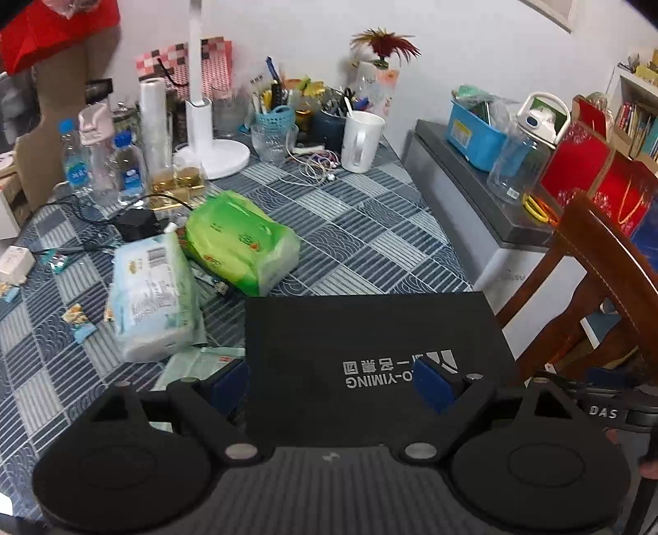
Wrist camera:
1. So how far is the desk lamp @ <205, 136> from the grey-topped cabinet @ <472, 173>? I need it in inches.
23.1 inches
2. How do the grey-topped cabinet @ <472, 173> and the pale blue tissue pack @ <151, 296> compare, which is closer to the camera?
the pale blue tissue pack
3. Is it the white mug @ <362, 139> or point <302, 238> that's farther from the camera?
the white mug @ <362, 139>
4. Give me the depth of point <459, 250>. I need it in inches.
26.4 inches
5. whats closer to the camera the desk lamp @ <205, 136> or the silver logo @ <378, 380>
the silver logo
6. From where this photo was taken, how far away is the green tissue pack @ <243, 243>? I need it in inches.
13.1 inches
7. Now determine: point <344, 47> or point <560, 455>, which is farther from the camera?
point <344, 47>
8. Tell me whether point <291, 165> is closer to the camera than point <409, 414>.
no
